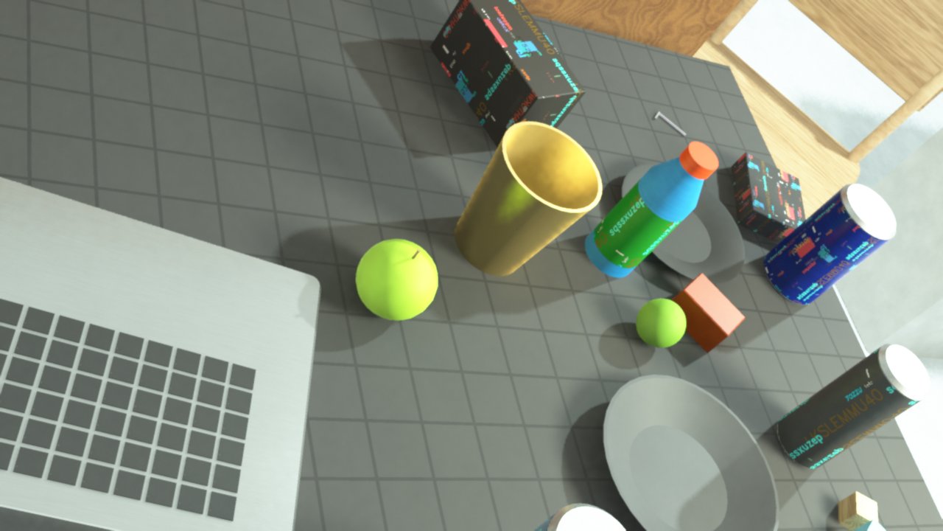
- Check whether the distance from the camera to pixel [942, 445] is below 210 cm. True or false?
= False.
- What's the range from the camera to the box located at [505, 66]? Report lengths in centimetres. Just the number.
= 99.9
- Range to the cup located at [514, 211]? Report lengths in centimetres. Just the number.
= 85.8
